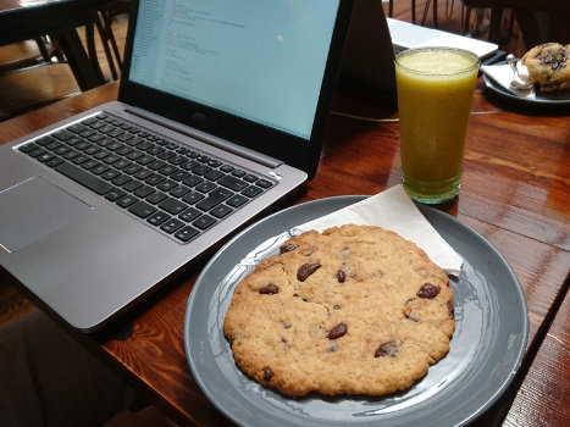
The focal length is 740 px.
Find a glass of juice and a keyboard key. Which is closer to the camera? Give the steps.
Glass of juice: pixel (433, 118), depth ≈ 65.6 cm
Keyboard key: pixel (84, 178), depth ≈ 75.7 cm
Comparison: 65.6 < 75.7
Closer to the camera: glass of juice
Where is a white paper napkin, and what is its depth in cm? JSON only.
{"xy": [396, 221], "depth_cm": 64.2}
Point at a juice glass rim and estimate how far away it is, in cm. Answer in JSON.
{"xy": [438, 49], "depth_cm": 69.0}
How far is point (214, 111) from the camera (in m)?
0.791
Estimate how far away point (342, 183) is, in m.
0.739
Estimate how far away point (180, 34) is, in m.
0.817
